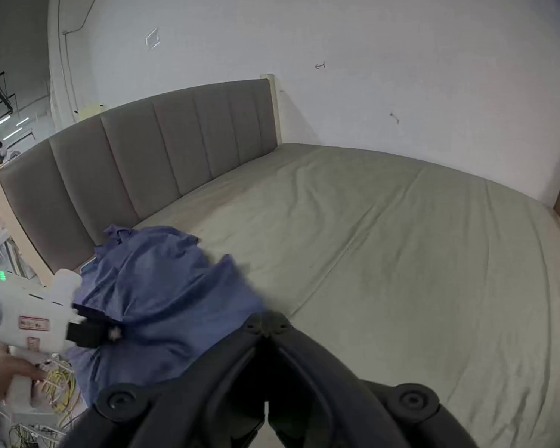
[request] Report the depth value at the point at (369, 122). (in centimeters) Return JSON.
[reply] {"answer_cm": 81.6}
[request] the point at (140, 76) further than 100 cm from cam
Return JSON.
[reply] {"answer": true}
[request] If I'm looking through this camera, how far away is the point at (327, 232), in centimeters? Return JSON.
[reply] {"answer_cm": 43.4}
